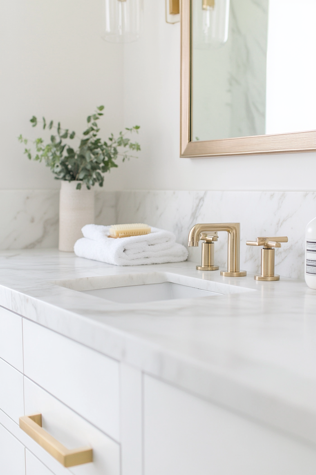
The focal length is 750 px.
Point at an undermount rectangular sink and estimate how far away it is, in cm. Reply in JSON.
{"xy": [149, 286], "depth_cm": 166.3}
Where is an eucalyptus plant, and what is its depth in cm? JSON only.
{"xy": [85, 153], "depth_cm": 199.6}
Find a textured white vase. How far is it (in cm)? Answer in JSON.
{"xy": [74, 213], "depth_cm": 202.5}
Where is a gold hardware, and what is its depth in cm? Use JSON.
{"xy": [54, 444], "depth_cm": 125.1}
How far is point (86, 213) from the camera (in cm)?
204.2
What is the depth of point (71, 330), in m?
1.25
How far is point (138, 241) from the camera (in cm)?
176.9
